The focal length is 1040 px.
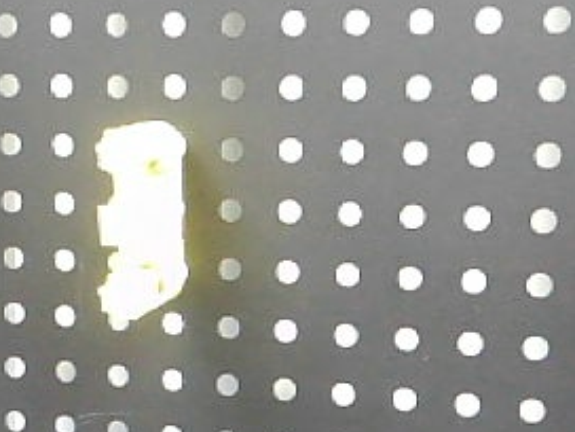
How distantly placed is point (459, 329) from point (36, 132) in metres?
0.126

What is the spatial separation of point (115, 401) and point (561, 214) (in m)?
0.130

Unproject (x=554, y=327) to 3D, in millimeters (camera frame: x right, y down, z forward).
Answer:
(66, 28, 264)

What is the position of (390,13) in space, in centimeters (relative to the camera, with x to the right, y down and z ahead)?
(2.5, -5.0, 26.6)

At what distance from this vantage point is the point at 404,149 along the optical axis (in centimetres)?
26.8

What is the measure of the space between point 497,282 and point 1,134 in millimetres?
141

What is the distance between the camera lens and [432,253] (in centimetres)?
26.8

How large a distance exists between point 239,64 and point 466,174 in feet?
0.211

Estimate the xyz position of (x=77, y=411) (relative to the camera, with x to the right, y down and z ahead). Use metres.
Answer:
(-0.060, 0.056, 0.294)

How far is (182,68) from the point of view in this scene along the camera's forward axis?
27.8cm

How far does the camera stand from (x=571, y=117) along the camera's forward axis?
259mm

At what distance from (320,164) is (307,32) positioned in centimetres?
3.3

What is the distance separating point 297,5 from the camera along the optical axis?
27.1cm

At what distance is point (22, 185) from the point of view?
0.292m

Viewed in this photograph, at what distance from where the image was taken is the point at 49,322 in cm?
29.3

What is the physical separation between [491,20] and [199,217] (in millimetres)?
89

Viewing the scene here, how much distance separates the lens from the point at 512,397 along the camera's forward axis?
26.7 cm

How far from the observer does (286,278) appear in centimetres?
27.8
